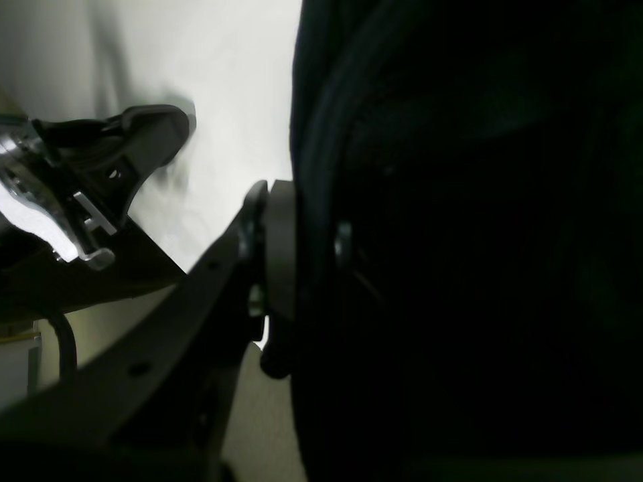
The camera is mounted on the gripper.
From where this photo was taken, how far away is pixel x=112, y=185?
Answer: 27.1 cm
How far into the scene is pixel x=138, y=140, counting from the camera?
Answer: 27.8 cm
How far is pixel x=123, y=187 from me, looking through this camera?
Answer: 27.6 cm
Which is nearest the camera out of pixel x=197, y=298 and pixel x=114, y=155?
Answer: pixel x=197, y=298
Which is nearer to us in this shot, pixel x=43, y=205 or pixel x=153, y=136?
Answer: pixel x=43, y=205
